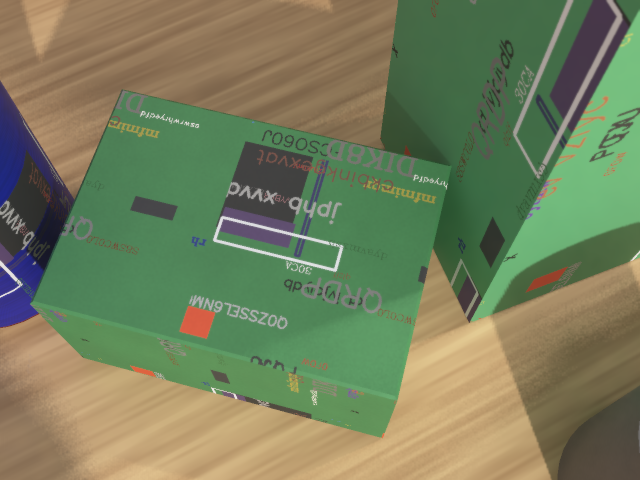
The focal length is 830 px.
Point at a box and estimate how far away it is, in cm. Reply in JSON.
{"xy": [247, 260], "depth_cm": 20.2}
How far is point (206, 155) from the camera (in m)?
0.213
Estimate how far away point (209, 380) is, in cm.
22.4
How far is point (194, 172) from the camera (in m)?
0.212
